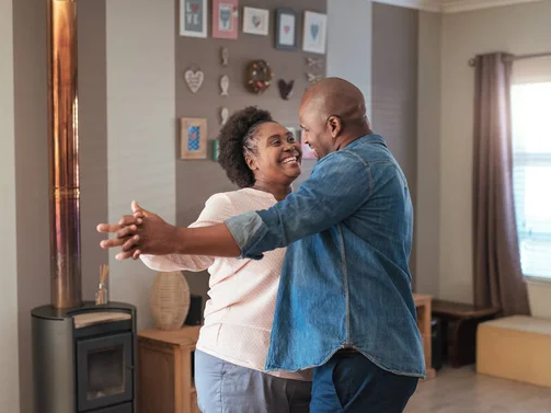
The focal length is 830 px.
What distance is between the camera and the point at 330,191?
1.69 m

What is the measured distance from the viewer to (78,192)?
12.6ft

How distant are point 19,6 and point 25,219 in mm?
1042

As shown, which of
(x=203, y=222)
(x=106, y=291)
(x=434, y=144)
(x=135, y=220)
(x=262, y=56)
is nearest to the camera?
(x=135, y=220)

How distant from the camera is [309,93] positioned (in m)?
1.87

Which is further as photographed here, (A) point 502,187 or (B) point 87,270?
(A) point 502,187

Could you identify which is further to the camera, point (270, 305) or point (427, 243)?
point (427, 243)

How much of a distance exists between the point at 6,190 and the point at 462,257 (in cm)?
376

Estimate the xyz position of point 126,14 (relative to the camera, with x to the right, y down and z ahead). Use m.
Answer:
(-0.80, -1.04, 4.53)

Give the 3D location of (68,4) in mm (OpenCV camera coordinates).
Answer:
(-927, -902, 3754)

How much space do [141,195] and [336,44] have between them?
195cm

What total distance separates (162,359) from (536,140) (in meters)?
3.21

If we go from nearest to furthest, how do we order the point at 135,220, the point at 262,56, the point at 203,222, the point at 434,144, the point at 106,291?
1. the point at 135,220
2. the point at 203,222
3. the point at 106,291
4. the point at 262,56
5. the point at 434,144

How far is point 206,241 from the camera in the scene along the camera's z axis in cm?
162

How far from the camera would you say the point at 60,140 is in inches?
148

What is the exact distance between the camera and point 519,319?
5.96 metres

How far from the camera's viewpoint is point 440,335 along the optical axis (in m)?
5.99

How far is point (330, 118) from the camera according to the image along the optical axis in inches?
73.1

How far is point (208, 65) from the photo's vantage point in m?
4.97

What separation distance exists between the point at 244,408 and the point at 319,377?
336mm

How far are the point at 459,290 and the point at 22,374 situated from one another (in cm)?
363

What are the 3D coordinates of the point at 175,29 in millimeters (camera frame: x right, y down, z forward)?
(-570, -1015, 4782)
